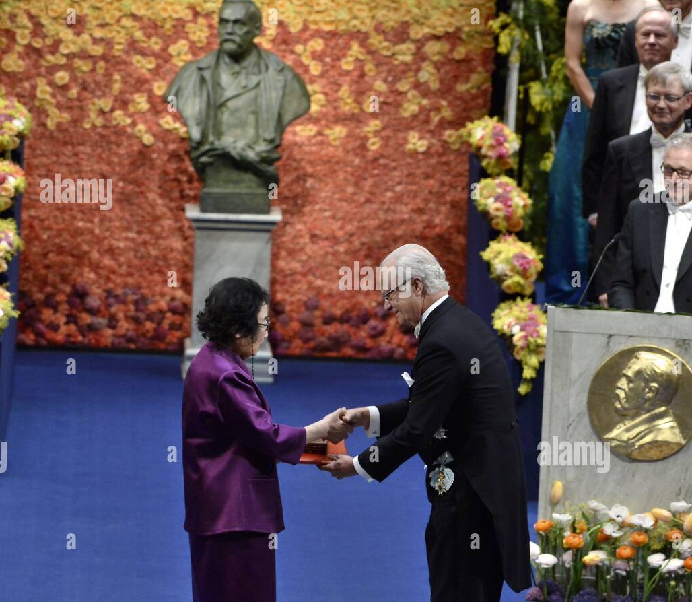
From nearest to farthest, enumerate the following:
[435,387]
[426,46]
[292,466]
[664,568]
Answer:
1. [435,387]
2. [664,568]
3. [292,466]
4. [426,46]

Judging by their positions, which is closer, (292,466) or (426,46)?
(292,466)

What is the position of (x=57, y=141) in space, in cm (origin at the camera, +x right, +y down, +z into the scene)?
(-190, -105, 2114)

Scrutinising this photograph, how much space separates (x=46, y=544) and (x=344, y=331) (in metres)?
8.29

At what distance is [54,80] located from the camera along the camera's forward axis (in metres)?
21.1

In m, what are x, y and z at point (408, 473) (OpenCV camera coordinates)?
(0.32, 0.87, 16.11)

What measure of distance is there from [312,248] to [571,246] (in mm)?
5292

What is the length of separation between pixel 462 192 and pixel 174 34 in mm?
2209

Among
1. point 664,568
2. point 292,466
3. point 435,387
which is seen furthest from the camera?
point 292,466

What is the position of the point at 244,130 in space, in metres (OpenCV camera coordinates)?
(-0.64, -1.07, 20.09)

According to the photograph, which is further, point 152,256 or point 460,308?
point 152,256

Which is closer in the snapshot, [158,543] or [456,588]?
[456,588]

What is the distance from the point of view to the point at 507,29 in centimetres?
1943

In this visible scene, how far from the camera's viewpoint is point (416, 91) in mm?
21370

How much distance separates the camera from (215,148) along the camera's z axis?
65.3 feet

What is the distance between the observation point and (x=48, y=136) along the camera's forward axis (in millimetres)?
21125

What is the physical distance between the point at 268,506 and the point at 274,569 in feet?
0.63

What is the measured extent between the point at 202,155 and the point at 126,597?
8030 mm

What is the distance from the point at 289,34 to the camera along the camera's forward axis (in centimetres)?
2120

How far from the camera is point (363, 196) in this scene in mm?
21519

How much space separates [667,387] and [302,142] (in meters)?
9.93

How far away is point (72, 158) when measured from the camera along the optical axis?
2115cm

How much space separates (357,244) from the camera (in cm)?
2152
